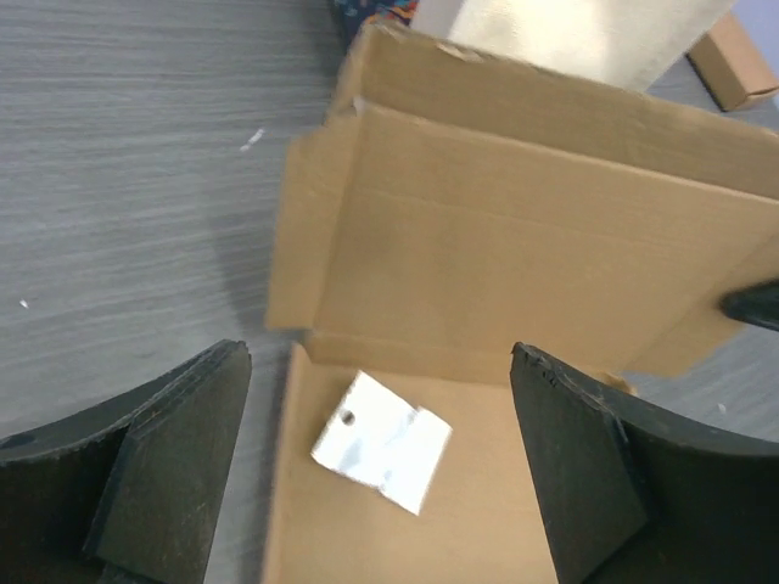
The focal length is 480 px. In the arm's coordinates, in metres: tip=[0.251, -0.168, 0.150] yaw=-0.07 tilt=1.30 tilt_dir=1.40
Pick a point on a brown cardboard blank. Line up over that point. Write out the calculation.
Brown cardboard blank: at (477, 529)
Spot straight below the gripper: (297, 414)
Gap right in the picture ≈ 0.112 m
Gap up in the picture ≈ -0.060 m
Picture right, in the arm's axes = (cos(yaw), sin(yaw)) = (cos(-0.07), sin(-0.07)) = (0.998, -0.070)
Picture up, in the arm's axes = (-sin(yaw), cos(yaw)) = (0.070, 0.998)
Move = gap right · picture right + gap up · picture up = 0.112 · (0.998, -0.070) + (-0.060) · (0.070, 0.998) = (0.108, -0.068) m
Target = tip + move = (0.251, -0.168) + (0.108, -0.068) = (0.359, -0.236) m
Length of the move = √(0.108² + (-0.068)²) = 0.128 m
Lined up before the move (within 0.02 m)? 0.128 ≥ 0.02, so no
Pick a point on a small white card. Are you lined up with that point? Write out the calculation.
Small white card: at (382, 443)
Spot straight below the gripper: (297, 414)
Gap right in the picture ≈ 0.046 m
Gap up in the picture ≈ -0.015 m
Picture right, in the arm's axes = (cos(yaw), sin(yaw)) = (cos(-0.07), sin(-0.07)) = (0.998, -0.070)
Picture up, in the arm's axes = (-sin(yaw), cos(yaw)) = (0.070, 0.998)
Move = gap right · picture right + gap up · picture up = 0.046 · (0.998, -0.070) + (-0.015) · (0.070, 0.998) = (0.045, -0.018) m
Target = tip + move = (0.251, -0.168) + (0.045, -0.018) = (0.296, -0.186) m
Length of the move = √(0.045² + (-0.018)²) = 0.048 m
Lined up (within 0.02 m)? 0.048 ≥ 0.02, so no
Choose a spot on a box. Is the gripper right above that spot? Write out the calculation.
Box: at (480, 201)
Spot straight below the gripper: (297, 414)
Gap right in the picture ≈ 0.039 m
Gap up in the picture ≈ 0.063 m
Picture right, in the arm's axes = (cos(yaw), sin(yaw)) = (cos(-0.07), sin(-0.07)) = (0.998, -0.070)
Picture up, in the arm's axes = (-sin(yaw), cos(yaw)) = (0.070, 0.998)
Move = gap right · picture right + gap up · picture up = 0.039 · (0.998, -0.070) + 0.063 · (0.070, 0.998) = (0.043, 0.060) m
Target = tip + move = (0.251, -0.168) + (0.043, 0.060) = (0.294, -0.108) m
Length of the move = √(0.043² + 0.060²) = 0.074 m
Lined up (within 0.02 m)? 0.074 ≥ 0.02, so no
